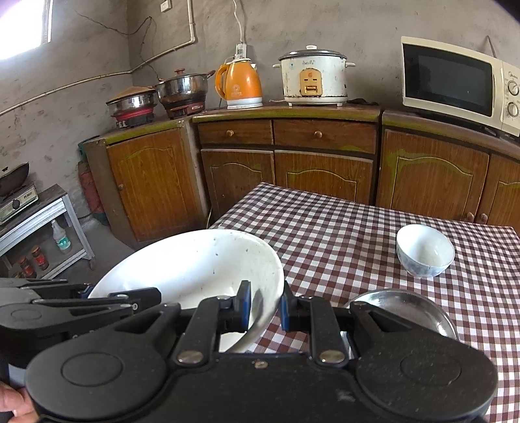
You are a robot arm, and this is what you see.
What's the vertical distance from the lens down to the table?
about 33.3 cm
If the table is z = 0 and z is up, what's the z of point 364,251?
about 0.0 cm
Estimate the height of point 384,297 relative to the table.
about 2.5 cm
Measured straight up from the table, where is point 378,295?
about 2.9 cm
